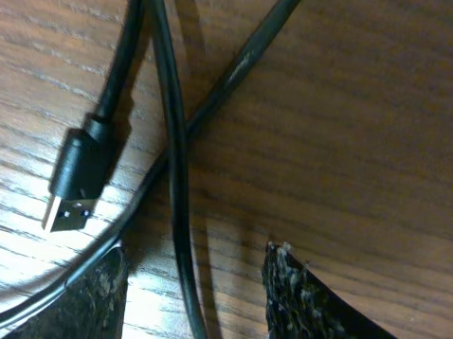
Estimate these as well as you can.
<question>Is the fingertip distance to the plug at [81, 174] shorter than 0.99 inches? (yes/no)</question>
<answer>no</answer>
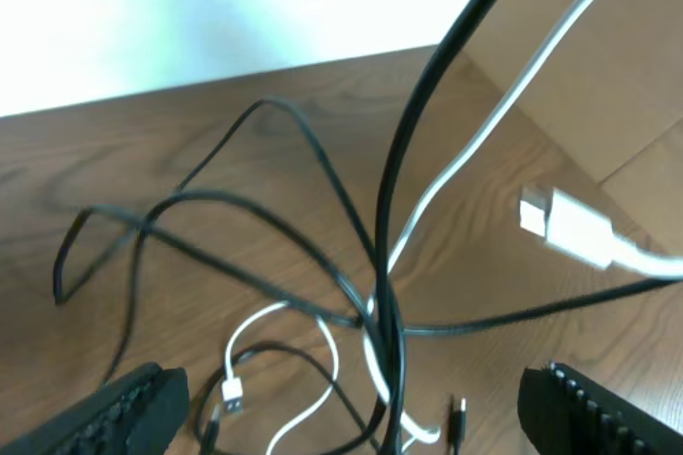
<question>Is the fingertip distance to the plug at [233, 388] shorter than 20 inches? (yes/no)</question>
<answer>yes</answer>
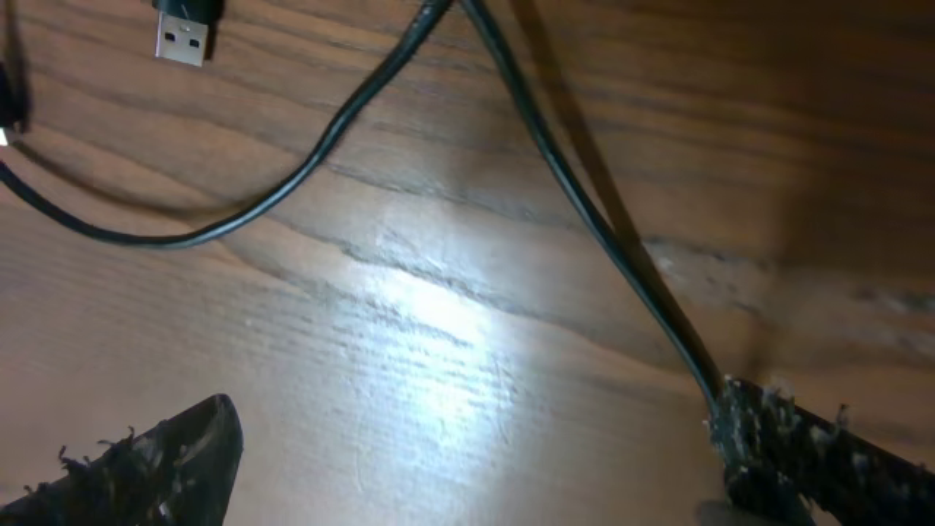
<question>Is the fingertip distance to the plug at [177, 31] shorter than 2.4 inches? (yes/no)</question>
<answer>no</answer>
